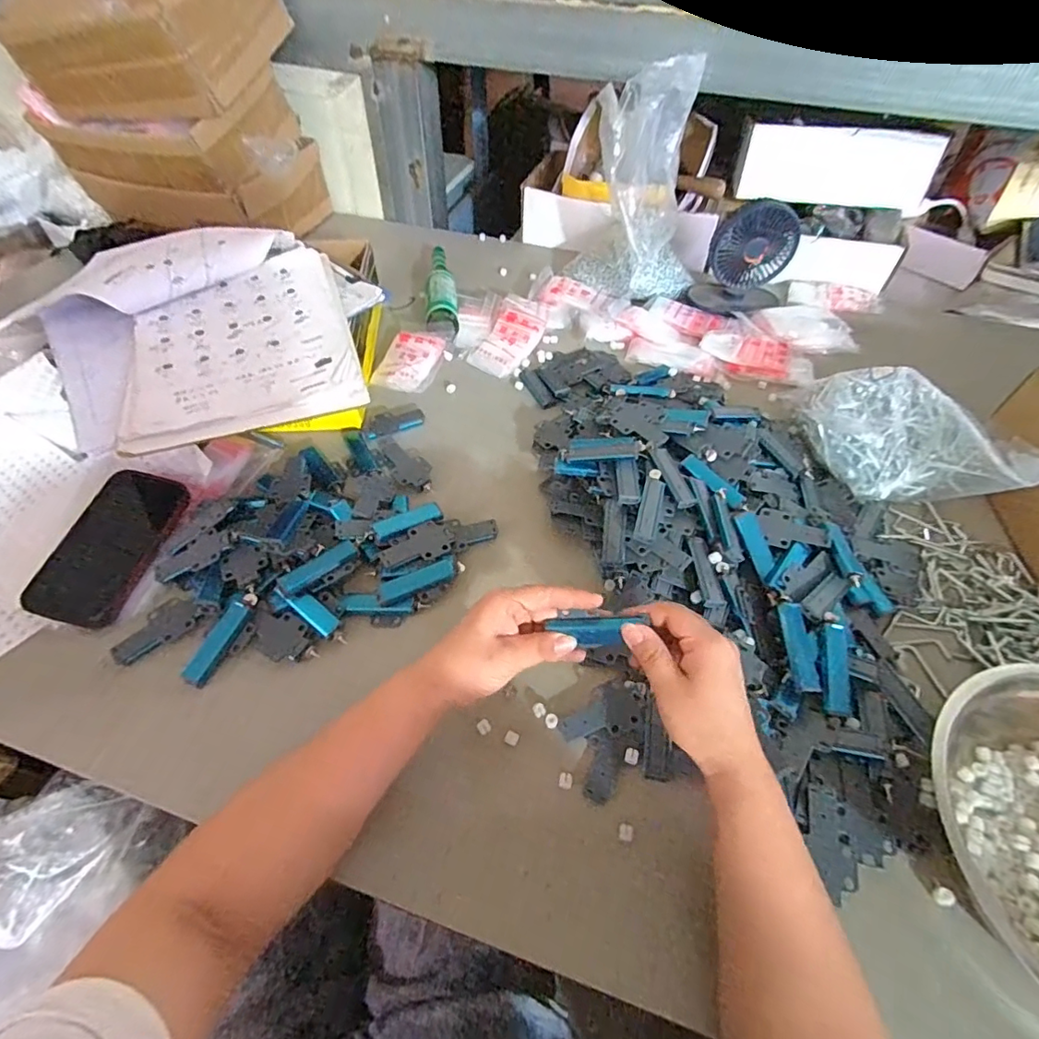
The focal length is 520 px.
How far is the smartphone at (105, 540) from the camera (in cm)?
52.3
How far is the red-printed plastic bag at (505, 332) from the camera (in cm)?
78.0
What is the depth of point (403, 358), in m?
0.726
